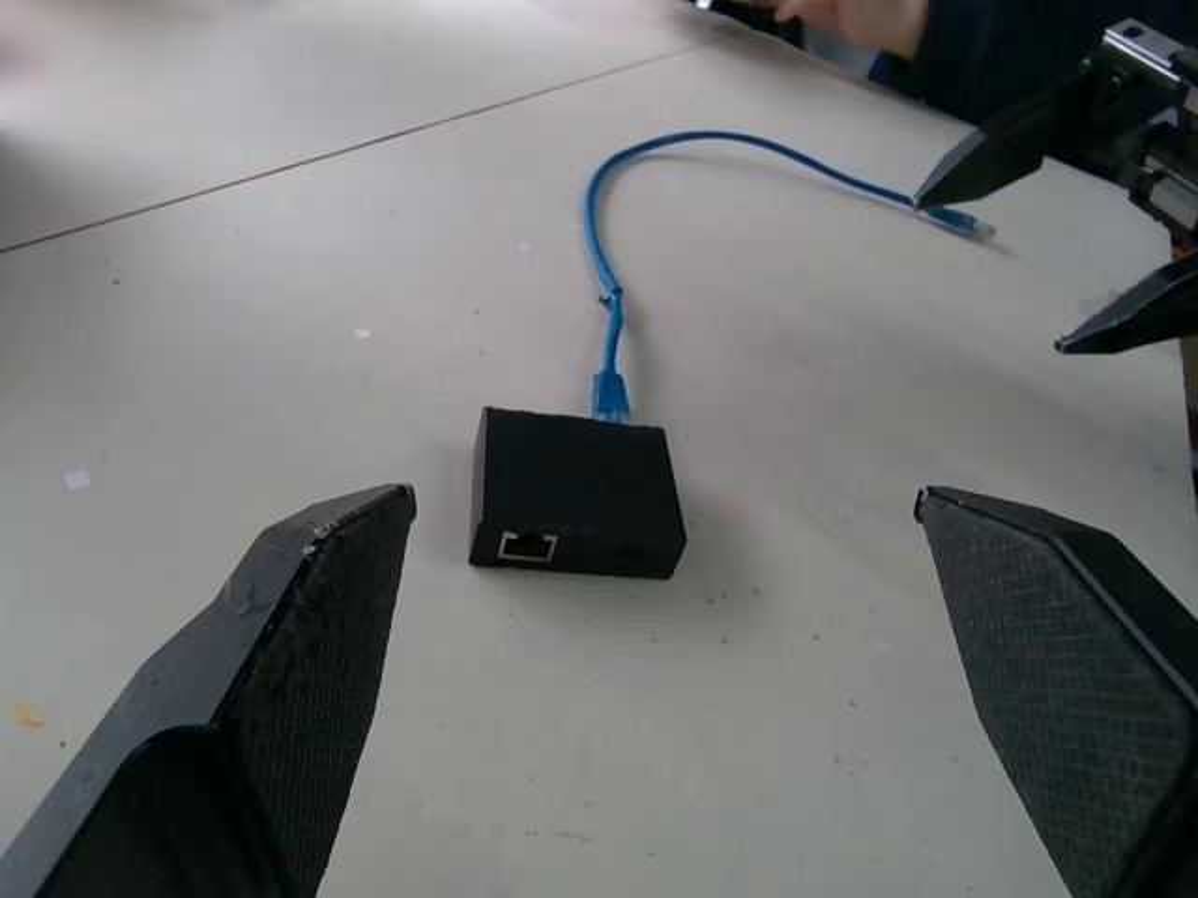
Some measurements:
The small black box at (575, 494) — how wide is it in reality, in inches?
roughly 2.2in
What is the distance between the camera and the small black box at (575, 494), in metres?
roughly 0.195m
